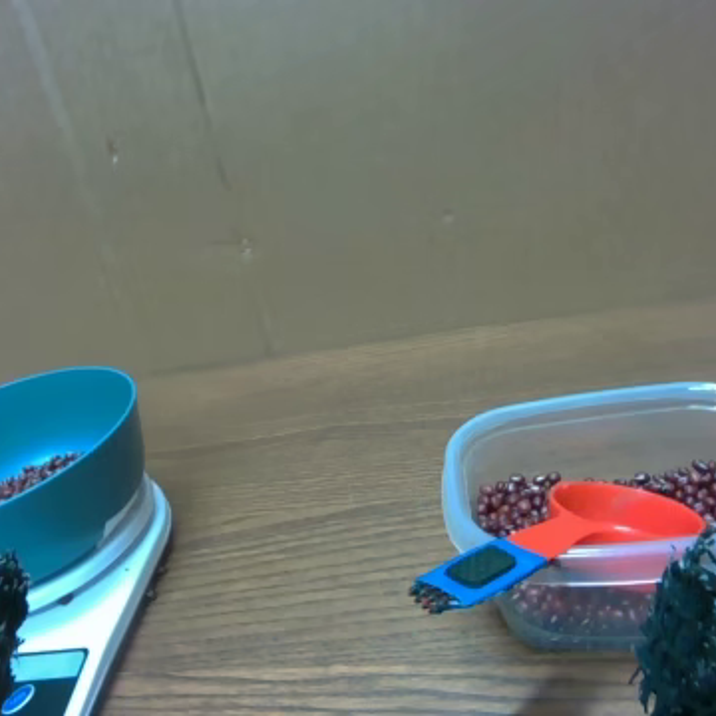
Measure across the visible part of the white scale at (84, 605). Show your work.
Real size ≈ 5.2 cm
Edge pixels: (48, 580), (131, 623)
Apparent size = √((131 − 48)² + (623 − 580)²) = 93 px
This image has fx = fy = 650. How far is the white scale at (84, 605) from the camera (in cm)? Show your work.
Depth = focal length × real size / apparent size = 650 × 5.2 / 93 = 36.3 cm
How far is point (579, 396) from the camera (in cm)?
33.8
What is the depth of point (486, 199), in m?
0.567
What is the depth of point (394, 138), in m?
0.555
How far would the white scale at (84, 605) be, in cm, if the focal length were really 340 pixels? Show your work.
Depth = focal length × real size / apparent size = 340 × 5.2 / 93 = 19.0 cm
